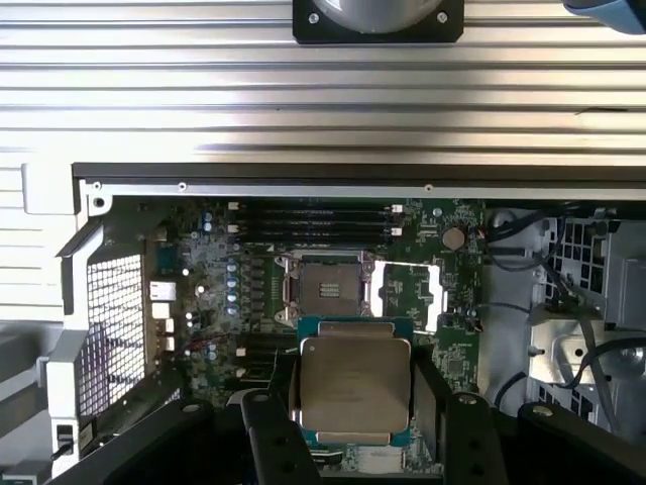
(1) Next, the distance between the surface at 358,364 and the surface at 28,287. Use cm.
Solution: 41.5 cm
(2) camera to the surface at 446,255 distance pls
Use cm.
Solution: 37.2 cm
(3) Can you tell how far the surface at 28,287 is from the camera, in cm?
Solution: 41.4 cm
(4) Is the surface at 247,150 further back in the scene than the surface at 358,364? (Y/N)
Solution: Y
